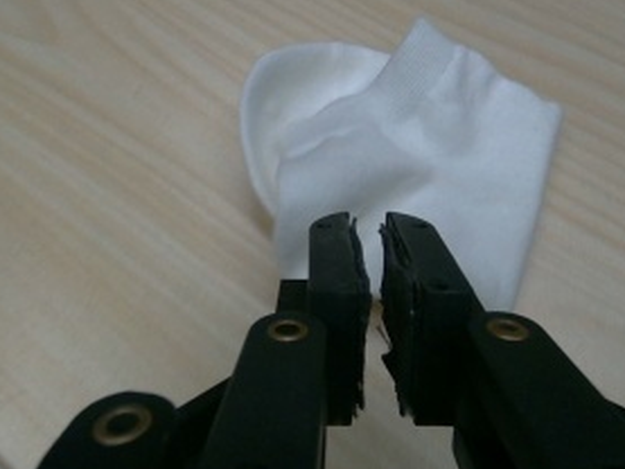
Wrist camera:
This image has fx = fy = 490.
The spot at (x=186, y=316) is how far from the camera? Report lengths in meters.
Around 0.146 m.
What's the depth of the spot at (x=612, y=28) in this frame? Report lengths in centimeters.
It's about 19.3 cm away.
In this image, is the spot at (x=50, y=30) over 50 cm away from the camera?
no
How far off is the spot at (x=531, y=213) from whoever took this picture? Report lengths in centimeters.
Looks like 15.0 cm.
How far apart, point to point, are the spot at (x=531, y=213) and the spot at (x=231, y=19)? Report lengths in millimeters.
I get 134 mm.
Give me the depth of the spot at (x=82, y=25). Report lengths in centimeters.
Its depth is about 19.0 cm.
